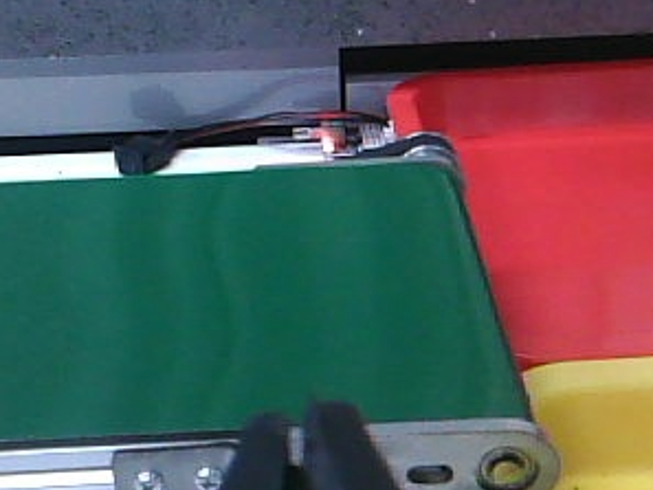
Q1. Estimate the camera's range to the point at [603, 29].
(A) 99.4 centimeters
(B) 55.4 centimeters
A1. (B) 55.4 centimeters

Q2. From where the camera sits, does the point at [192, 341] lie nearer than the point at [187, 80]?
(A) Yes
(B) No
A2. (A) Yes

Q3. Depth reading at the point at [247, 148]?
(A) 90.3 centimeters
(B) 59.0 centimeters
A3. (B) 59.0 centimeters

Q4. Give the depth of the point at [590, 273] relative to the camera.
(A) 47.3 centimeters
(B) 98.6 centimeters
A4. (A) 47.3 centimeters

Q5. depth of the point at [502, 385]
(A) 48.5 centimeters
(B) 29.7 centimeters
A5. (B) 29.7 centimeters

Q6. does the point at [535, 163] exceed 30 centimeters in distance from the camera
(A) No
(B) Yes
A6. (B) Yes

